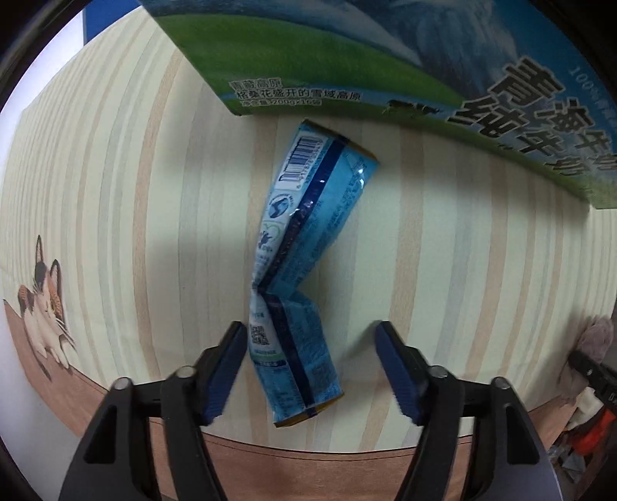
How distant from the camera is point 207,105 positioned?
0.104 metres

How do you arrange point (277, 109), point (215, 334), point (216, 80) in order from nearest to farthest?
point (216, 80) < point (277, 109) < point (215, 334)

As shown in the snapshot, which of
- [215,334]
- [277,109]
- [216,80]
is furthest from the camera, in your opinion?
[215,334]

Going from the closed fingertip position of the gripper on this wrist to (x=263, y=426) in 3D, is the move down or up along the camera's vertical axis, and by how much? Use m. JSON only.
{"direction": "down", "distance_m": 0.071}

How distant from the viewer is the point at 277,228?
89 mm

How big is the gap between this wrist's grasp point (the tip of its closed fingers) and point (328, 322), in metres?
0.021

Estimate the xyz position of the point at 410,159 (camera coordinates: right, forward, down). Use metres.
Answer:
(0.050, 0.103, -0.050)

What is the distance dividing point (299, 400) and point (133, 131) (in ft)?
0.629

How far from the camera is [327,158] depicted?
0.303 ft

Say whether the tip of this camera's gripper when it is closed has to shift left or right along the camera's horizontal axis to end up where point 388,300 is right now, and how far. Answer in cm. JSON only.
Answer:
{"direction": "right", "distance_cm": 3.8}

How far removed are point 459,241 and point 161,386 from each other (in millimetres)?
148

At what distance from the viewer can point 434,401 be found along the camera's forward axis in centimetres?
5.7

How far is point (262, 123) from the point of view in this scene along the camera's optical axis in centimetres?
10.4

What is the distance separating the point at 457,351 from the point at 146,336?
0.191 m

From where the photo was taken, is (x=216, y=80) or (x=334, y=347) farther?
(x=334, y=347)

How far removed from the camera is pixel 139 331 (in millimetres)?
119

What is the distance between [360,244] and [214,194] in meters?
0.076

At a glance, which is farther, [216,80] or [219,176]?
[219,176]

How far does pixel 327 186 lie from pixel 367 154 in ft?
0.096

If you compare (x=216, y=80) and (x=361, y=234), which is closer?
(x=216, y=80)

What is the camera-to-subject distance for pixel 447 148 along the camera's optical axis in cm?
10.1

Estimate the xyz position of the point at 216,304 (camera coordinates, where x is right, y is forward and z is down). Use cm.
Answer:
(-4.8, 11.4, 2.2)

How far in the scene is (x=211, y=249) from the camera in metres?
0.111

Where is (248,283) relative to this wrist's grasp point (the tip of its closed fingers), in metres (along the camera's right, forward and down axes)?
(-0.030, -0.018, -0.024)

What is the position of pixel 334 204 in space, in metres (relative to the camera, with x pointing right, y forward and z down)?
(0.010, 0.094, -0.023)

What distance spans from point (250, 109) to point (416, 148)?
0.085 m

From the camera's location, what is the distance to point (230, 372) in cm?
8.6
